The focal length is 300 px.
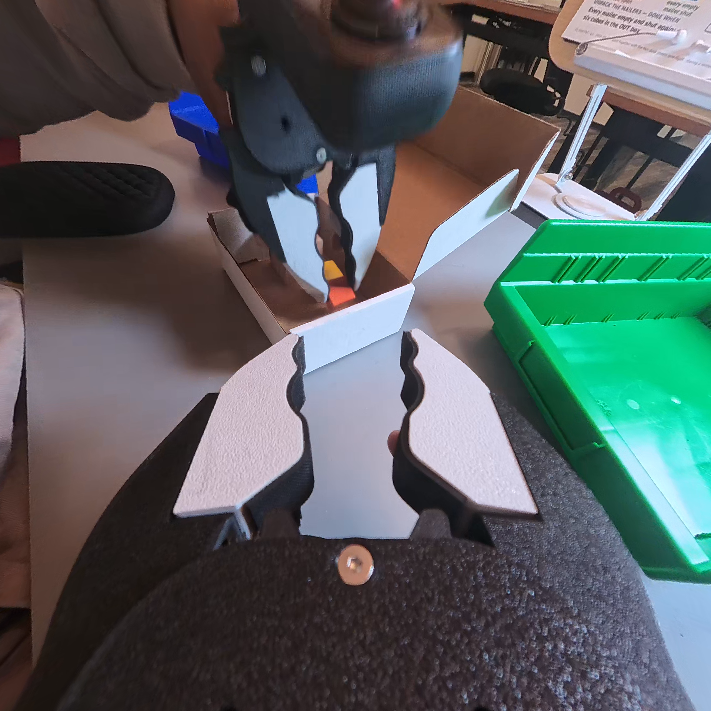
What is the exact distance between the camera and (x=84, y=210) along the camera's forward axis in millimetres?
291

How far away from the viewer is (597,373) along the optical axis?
0.266m

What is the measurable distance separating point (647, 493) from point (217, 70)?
282mm

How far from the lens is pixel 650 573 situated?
0.498 feet

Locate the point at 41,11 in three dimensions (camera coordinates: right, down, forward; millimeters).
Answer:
(-161, -177, 154)

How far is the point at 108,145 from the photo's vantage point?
0.416 meters

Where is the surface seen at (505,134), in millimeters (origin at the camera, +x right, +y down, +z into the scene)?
(110, -163, 219)

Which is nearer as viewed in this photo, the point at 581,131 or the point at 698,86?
the point at 698,86

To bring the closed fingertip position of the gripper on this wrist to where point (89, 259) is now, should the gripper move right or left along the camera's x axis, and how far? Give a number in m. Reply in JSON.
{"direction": "left", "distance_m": 0.249}

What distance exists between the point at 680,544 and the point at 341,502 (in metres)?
0.166

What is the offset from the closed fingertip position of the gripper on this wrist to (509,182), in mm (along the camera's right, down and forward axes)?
(104, -108, 57)

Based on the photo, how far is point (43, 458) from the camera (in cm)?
17.7

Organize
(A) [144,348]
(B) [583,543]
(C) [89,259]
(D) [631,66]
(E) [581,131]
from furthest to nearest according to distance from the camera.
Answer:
(E) [581,131] → (D) [631,66] → (C) [89,259] → (A) [144,348] → (B) [583,543]

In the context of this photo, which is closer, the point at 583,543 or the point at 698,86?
the point at 583,543

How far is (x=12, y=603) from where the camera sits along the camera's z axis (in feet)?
0.509

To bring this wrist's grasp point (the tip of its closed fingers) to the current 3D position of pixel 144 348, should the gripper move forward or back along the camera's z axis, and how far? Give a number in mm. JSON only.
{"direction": "forward", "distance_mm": 85}

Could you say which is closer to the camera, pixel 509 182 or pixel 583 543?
pixel 583 543

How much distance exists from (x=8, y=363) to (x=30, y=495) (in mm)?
94

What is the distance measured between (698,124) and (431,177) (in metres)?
1.509

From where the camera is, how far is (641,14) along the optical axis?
0.332 m

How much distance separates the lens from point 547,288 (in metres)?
0.257

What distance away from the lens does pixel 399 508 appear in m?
0.183

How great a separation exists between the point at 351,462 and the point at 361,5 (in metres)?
0.197

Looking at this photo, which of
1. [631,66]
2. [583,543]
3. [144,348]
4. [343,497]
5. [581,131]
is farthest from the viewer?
[581,131]

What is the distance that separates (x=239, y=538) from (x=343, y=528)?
126 mm

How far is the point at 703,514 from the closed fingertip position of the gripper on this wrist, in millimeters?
268

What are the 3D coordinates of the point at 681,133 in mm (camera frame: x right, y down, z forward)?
(1395, -952, 1278)
